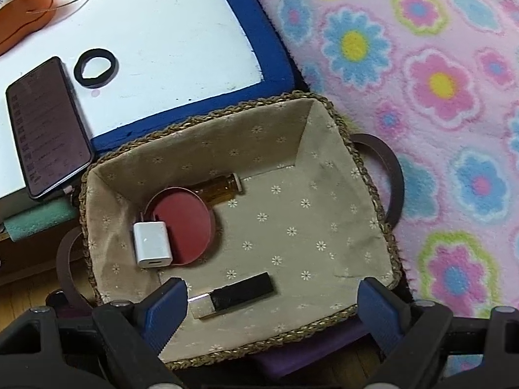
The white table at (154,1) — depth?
15.0 inches, roughly.
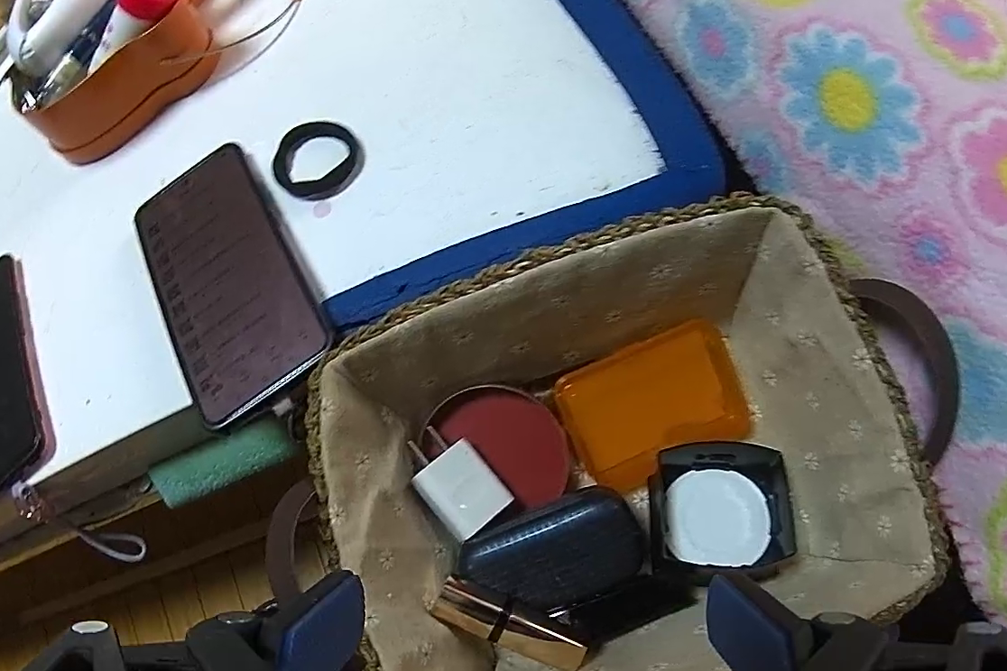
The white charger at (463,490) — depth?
12.5 inches, roughly.
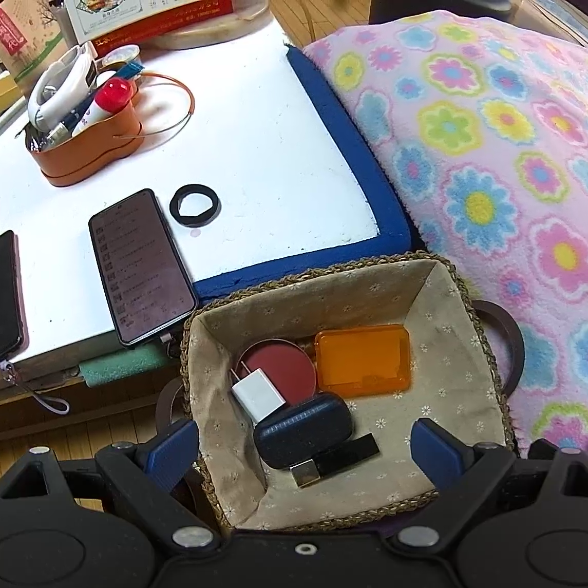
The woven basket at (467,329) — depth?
11.7 inches, roughly.
